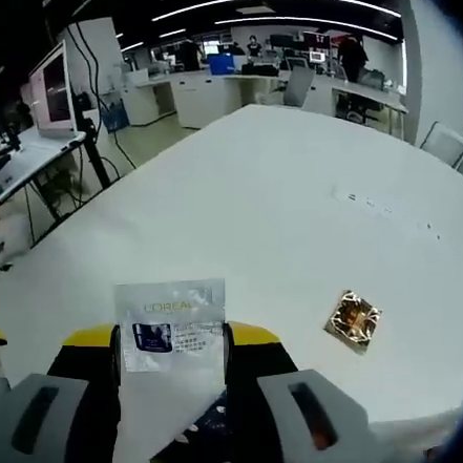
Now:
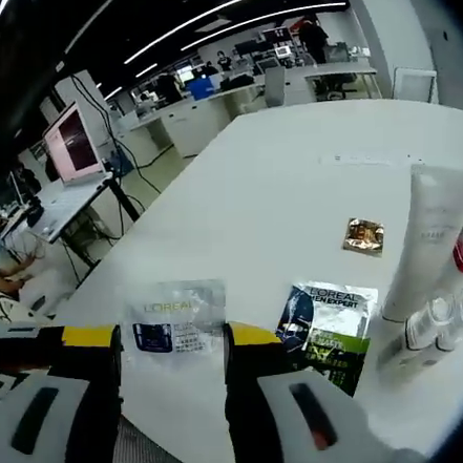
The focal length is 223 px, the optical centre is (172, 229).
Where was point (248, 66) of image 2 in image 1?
[276, 59]
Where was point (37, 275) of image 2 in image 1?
[2, 218]
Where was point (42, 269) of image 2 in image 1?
[9, 212]
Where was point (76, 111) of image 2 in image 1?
[60, 58]
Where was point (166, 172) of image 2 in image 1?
[158, 140]
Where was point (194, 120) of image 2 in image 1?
[205, 93]
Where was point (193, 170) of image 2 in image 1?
[180, 152]
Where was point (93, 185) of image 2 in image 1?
[62, 143]
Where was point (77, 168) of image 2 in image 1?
[52, 119]
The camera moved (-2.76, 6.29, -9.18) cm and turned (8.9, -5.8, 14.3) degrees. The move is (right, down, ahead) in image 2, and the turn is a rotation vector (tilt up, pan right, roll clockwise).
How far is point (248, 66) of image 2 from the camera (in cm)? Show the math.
Same point in image 1: (276, 59)
Lens distortion: too large to triangulate
Estimated depth ≈ 426.5 cm
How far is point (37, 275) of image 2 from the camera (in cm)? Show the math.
Same point in image 1: (2, 218)
Lens distortion: too large to triangulate
Estimated depth ≈ 144.2 cm
